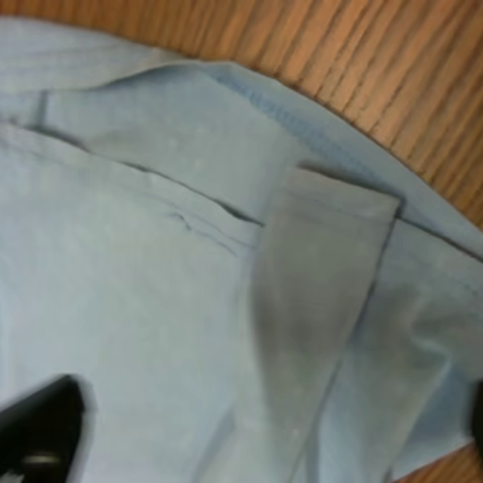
Q1. what sideways move puts the gripper in line with the fabric at (x=86, y=248)?
A1. left by 0.090 m

Q2. How far in the gripper's pointing direction does the fabric at (x=86, y=248) lie beyond the fingertips?
A2. 0.110 m

